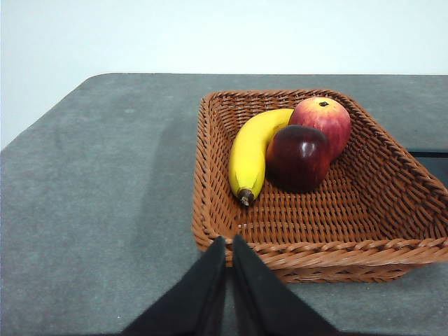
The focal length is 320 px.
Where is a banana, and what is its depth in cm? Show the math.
Location: (250, 151)
Edge pixels: (233, 142), (265, 155)
Span in the image = sqrt((265 - 233)^2 + (155 - 142)^2) = 35 px
True span: about 3.7 cm
Distance = focal length * true span / span in the image = 320 * 3.7 / 35 = 33.8 cm
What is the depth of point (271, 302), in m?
0.077
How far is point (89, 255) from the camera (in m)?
0.265
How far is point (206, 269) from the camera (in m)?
0.094
